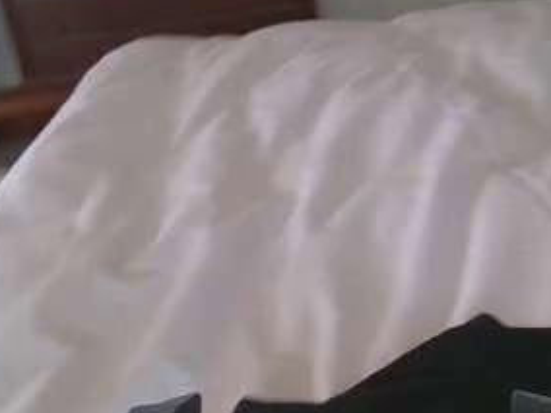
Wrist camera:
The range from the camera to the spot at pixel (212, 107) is 38.8 inches.
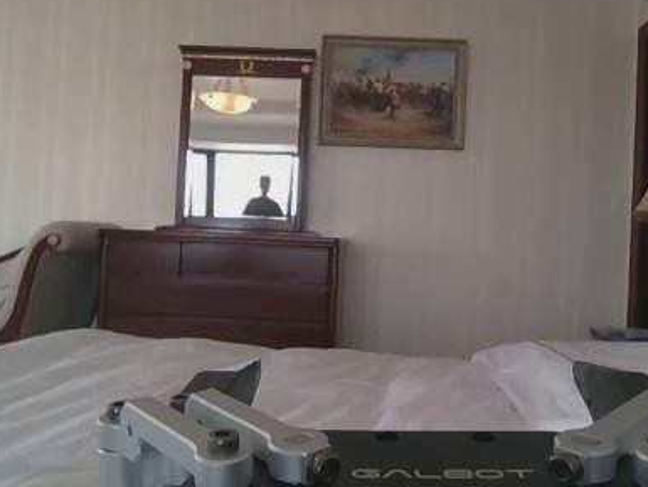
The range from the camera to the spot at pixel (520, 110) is 138.9 inches.
